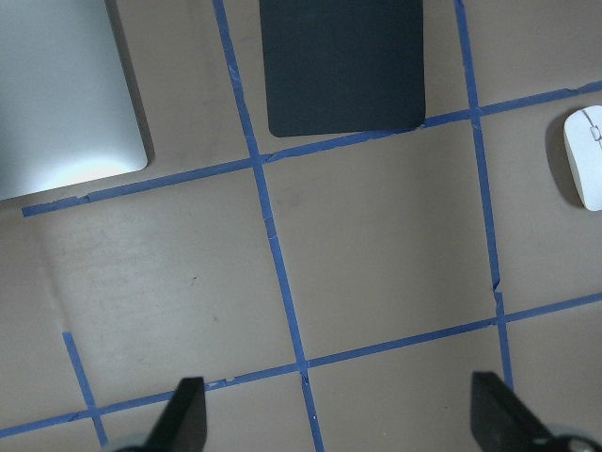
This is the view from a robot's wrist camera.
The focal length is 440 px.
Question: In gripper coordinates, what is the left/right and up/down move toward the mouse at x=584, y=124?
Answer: right by 11.1 inches, up by 5.1 inches

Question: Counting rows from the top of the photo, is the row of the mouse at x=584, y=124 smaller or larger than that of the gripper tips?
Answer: smaller

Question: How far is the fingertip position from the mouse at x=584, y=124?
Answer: 17.4 inches

